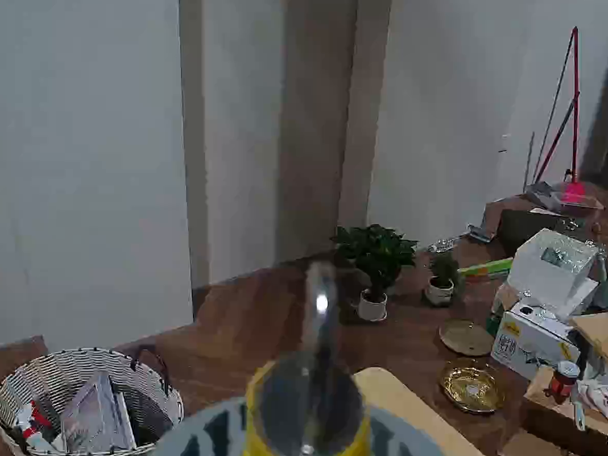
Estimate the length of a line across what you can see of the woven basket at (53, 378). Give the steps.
True size ≈ 35.9 cm
Edge pixels: (0, 434), (176, 390)
Size in the image = √((176 − 0)² + (434 − 390)²) = 181 px
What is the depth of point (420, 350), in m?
1.74
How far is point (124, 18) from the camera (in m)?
1.24
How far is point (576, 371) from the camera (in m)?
1.21
